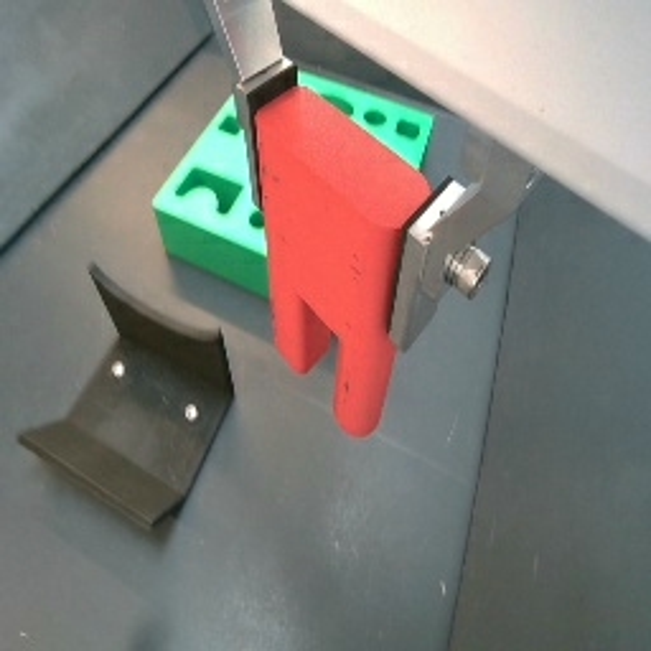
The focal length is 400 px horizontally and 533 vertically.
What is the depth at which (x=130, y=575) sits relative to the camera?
0.284 meters

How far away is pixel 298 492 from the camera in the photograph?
1.034ft

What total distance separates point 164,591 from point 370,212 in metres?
0.267

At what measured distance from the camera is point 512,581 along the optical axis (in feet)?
0.841

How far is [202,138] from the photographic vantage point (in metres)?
0.431

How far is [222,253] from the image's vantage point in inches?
15.07

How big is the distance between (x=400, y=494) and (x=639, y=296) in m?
0.214

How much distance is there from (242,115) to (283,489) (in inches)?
9.21

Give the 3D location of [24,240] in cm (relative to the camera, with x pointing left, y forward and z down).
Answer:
(31.8, 42.5, -6.9)

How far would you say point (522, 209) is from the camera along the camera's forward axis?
460 millimetres

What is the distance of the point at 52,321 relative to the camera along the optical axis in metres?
0.379

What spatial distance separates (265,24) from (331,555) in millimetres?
263

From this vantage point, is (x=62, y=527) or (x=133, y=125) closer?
(x=62, y=527)

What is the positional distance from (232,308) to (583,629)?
32.1cm

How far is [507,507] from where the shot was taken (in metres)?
0.285

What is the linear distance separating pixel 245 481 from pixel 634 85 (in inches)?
12.05

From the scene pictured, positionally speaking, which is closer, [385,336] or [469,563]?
[385,336]

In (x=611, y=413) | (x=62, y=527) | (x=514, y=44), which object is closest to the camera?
(x=514, y=44)

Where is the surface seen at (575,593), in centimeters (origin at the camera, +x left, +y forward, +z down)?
(-15.0, 22.8, 11.7)

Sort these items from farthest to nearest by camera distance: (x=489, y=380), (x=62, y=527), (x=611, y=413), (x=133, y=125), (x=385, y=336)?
(x=133, y=125) > (x=489, y=380) > (x=62, y=527) > (x=611, y=413) > (x=385, y=336)

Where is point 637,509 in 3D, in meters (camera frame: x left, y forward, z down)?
(-0.185, 0.229, 0.080)

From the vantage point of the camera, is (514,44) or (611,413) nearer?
(514,44)

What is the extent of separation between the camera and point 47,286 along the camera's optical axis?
0.398 m
